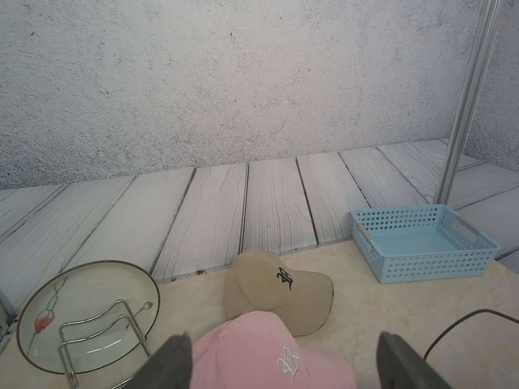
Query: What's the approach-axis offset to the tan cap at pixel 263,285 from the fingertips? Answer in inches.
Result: Around 12.3 in.
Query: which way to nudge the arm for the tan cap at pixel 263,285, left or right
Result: Left.
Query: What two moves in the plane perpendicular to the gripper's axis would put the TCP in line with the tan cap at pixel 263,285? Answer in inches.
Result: Left by 1.0 in; down by 11.3 in.
